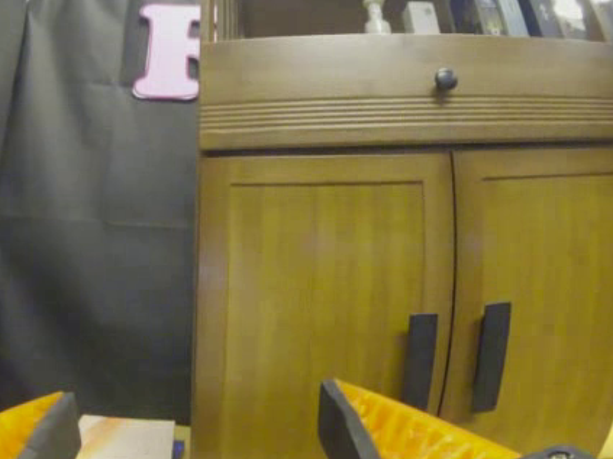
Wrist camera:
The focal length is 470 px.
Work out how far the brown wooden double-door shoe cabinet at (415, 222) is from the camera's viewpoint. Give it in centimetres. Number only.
53.2
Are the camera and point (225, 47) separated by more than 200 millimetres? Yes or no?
yes
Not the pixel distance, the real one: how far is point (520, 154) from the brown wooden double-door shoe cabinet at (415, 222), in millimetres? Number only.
166
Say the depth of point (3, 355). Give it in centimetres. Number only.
92.8
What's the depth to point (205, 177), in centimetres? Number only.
51.7
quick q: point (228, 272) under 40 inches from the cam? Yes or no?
yes
